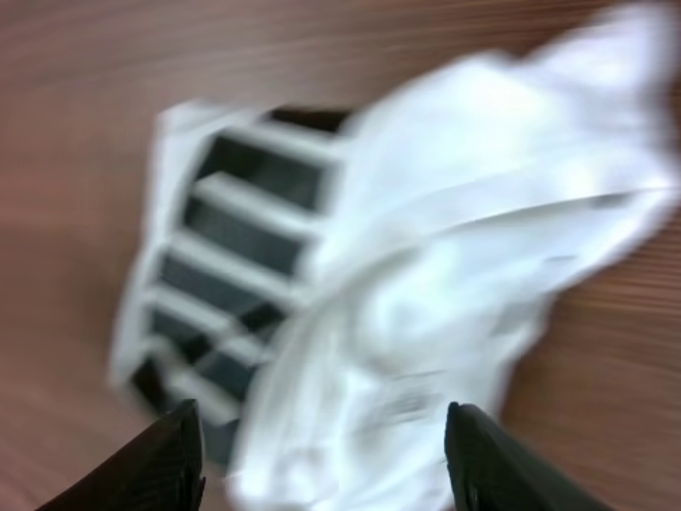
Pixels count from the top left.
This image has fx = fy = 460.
How much lateral travel brings the tool tip in line with the white fabric at (514, 176)?
Probably 65 mm right.

How far must I push the gripper forward so the fingertips line up with the white fabric at (514, 176)?
92 mm from the fingertips.

